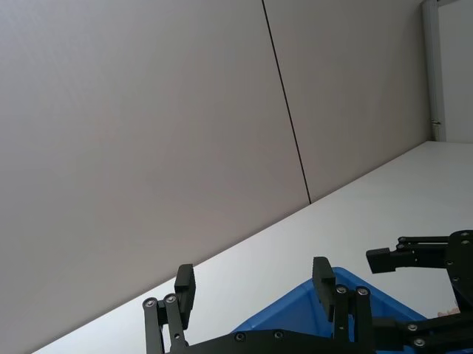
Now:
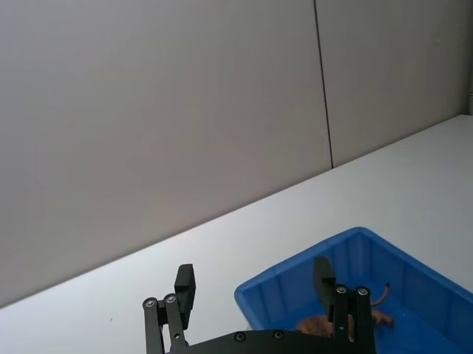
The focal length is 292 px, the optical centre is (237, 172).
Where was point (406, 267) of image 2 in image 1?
[385, 308]
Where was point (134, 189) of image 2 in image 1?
[106, 244]
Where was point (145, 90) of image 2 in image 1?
[113, 142]
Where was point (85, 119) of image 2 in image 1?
[51, 175]
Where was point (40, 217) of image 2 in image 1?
[0, 283]
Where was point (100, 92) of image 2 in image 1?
[67, 147]
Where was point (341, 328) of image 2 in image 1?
on the gripper
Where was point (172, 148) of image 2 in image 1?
[144, 198]
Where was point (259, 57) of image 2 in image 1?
[226, 103]
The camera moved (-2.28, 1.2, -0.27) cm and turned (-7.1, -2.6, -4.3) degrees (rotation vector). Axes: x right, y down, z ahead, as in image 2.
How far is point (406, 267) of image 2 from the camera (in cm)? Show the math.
In image 1: (385, 308)
Lens distortion: small
With the camera's turn undone = (385, 308) rotated by (7.1, 2.6, 4.3) degrees = (385, 279)
Shift in x = 385 − 406 = -21 px
Pixels from centre = 385 − 237 = 148 px
Depth = (focal length × move right − pixels from centre × move ahead) ÷ shift = (292 × (-2.28) − 148 × (-0.27)) ÷ (-21) = (-665.76 − (-39.96)) ÷ (-21) = -625.8 ÷ (-21) = 29.8 cm
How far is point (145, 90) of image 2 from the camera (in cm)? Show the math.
In image 1: (113, 142)
Lens distortion: small
With the camera's turn undone = (113, 142) rotated by (7.1, 2.6, 4.3) degrees = (130, 97)
Shift in x = 130 − 145 = -15 px
Pixels from centre = 130 − 237 = -107 px
Depth = (focal length × move right − pixels from centre × move ahead) ÷ shift = (292 × (-2.28) − (-107) × (-0.27)) ÷ (-15) = (-665.76 − 28.89) ÷ (-15) = -694.65 ÷ (-15) = 46.3 cm
